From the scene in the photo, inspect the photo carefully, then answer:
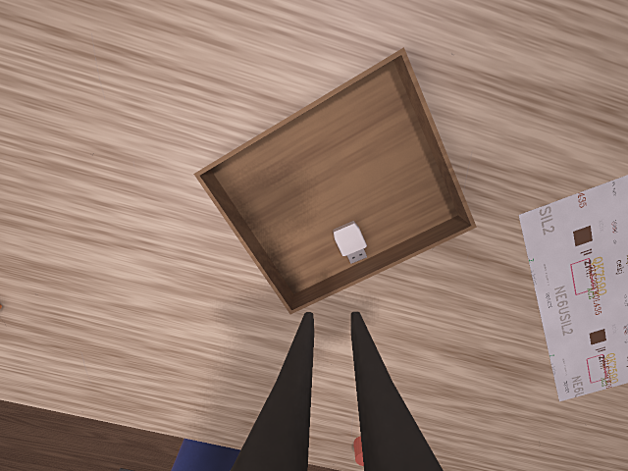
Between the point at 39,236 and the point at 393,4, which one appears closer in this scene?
the point at 393,4

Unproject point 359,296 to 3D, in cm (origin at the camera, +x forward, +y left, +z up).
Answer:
(28.6, -3.9, -5.3)

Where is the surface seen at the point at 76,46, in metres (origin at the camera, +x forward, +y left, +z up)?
(0.219, 0.158, 0.125)

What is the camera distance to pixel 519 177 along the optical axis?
246 mm

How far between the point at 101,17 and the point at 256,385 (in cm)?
31.9

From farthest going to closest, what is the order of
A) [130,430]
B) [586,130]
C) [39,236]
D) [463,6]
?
[130,430], [39,236], [586,130], [463,6]

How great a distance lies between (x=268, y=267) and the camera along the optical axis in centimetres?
25.8

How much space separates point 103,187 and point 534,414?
1.470ft

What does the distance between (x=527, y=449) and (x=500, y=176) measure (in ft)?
1.001

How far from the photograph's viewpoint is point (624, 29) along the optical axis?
211 millimetres

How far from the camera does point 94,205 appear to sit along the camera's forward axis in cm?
25.9

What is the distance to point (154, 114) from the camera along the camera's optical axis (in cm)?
23.4

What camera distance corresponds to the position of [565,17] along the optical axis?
209 millimetres

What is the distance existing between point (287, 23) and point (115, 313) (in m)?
0.275

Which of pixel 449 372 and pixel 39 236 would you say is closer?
pixel 39 236

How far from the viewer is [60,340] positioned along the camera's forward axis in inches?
12.12

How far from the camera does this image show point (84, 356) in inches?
12.39
